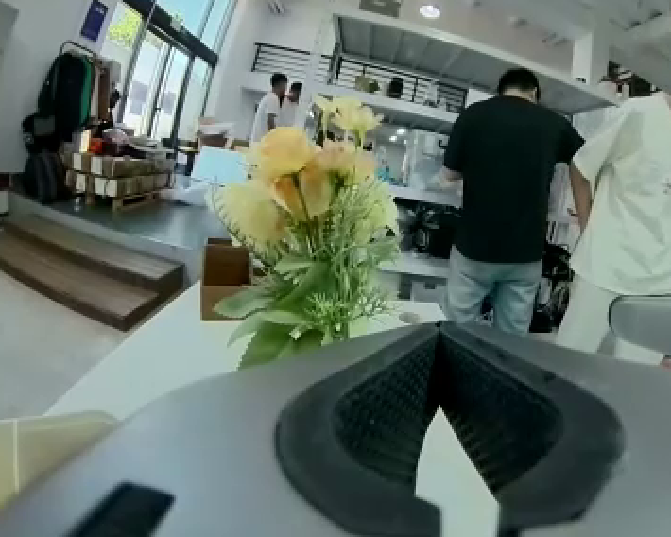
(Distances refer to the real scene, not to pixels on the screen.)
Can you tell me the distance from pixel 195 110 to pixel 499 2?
578.2 centimetres

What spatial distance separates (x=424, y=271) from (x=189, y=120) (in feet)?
19.00

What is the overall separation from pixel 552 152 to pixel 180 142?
6.10 metres

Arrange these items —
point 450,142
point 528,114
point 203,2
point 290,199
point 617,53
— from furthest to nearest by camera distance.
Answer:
point 203,2, point 617,53, point 450,142, point 528,114, point 290,199

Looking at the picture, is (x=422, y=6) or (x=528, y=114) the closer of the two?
(x=528, y=114)

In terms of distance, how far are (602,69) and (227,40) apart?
6.66 m

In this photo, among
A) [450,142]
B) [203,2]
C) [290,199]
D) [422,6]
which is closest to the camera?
[290,199]

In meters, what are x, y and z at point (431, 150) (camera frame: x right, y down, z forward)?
(0.439, -0.552, 1.213)

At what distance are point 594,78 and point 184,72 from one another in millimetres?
6188

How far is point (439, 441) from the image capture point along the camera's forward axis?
1.134 ft

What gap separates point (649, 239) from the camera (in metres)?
0.55

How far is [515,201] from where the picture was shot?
87.6cm

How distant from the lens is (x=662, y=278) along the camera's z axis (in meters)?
0.55

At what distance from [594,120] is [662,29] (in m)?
1.10

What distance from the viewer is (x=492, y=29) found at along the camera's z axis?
4.50 meters

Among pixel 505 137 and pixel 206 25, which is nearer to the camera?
pixel 505 137

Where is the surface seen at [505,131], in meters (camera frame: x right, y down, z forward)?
(0.595, -0.478, 0.810)

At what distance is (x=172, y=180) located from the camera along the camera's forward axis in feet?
11.20

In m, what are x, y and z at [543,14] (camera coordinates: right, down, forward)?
(1.465, -1.888, 1.184)

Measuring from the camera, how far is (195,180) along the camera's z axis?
4.99 meters

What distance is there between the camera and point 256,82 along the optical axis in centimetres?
580.3

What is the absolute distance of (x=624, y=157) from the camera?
0.54 m

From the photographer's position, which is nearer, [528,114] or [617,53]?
[528,114]
